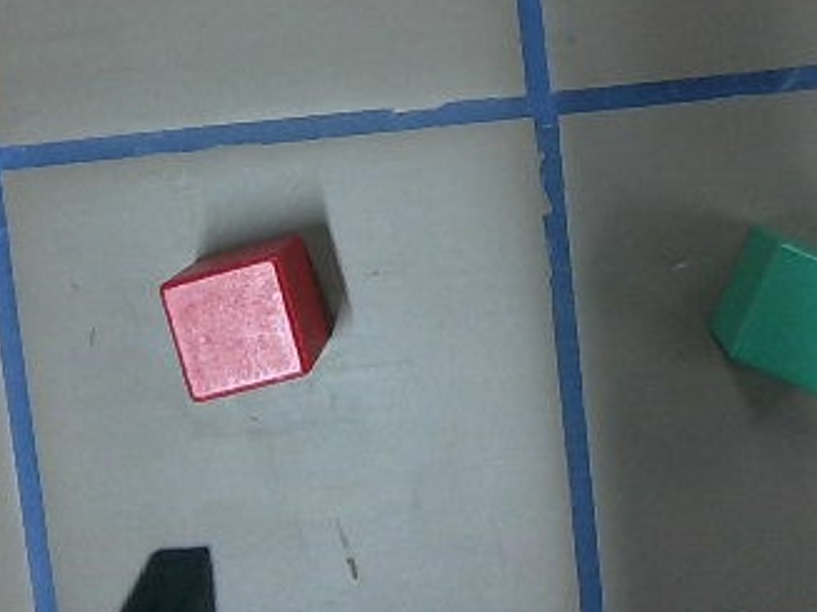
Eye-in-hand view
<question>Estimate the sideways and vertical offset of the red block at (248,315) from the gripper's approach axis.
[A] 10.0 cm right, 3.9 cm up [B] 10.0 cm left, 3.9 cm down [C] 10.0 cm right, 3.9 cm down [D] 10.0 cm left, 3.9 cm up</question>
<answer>[B]</answer>
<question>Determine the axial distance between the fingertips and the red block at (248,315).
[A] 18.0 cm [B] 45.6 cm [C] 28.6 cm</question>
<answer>[C]</answer>
